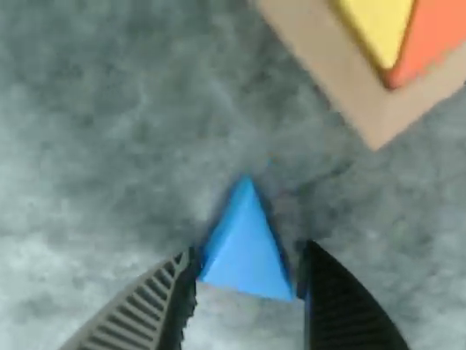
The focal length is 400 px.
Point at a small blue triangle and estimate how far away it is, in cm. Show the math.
Position in the image: (245, 247)
Edge pixels: (204, 259), (273, 237)
Size in the image = √((273 − 204)² + (259 − 237)²) = 72 px
True size ≈ 2.1 cm
Depth = focal length × true size / size in the image = 400 × 2.1 / 72 = 11.7 cm
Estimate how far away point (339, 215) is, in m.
0.117
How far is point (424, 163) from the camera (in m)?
0.110
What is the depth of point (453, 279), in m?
0.139
